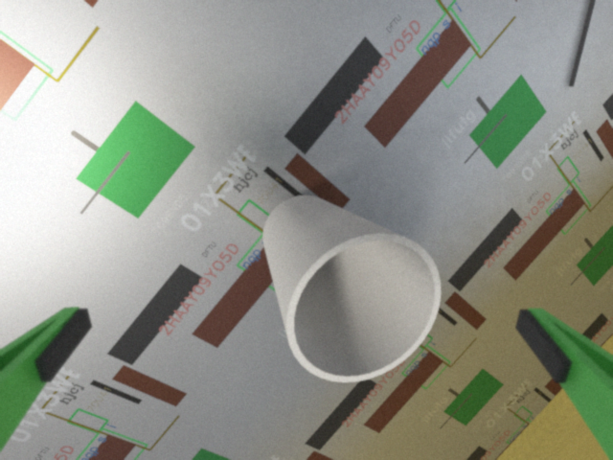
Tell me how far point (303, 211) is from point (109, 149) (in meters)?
0.102

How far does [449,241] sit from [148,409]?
0.230m

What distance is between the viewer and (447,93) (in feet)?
0.843

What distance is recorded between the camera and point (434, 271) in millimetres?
179

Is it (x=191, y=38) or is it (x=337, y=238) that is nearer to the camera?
(x=337, y=238)

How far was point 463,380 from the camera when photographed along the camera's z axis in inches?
13.83

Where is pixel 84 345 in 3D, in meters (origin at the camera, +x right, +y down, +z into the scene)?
(-0.127, 0.066, 0.242)

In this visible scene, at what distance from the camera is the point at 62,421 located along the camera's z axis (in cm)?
25.4

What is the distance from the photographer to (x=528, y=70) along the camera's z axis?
0.881 ft

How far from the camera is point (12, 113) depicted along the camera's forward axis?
0.194 m

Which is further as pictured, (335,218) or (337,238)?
(335,218)

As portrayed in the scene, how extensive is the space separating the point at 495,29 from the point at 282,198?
0.163 m

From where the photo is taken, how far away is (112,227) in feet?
0.736

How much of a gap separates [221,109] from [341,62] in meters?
0.071

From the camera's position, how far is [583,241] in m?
0.338

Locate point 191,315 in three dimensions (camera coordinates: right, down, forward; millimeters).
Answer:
(-70, 52, 256)

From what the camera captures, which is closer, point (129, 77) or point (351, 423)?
point (129, 77)
